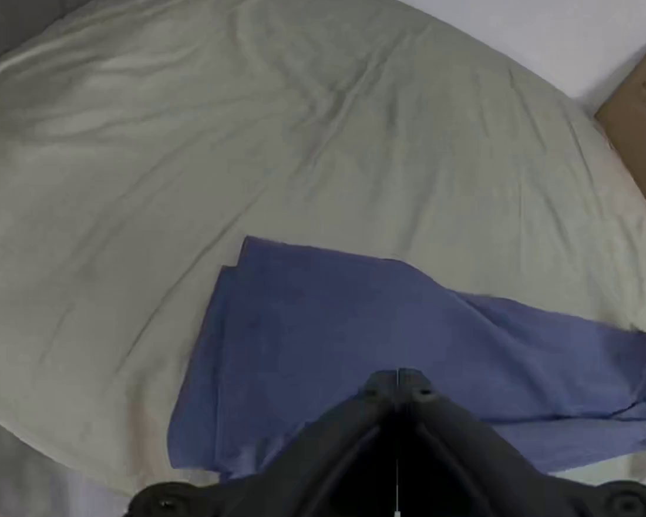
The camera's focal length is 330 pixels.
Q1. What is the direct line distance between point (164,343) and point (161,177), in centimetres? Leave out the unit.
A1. 14.2

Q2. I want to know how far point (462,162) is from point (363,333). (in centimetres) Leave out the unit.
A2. 28.6

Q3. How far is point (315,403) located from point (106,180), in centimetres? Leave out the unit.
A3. 24.2

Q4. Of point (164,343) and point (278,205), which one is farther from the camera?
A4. point (278,205)

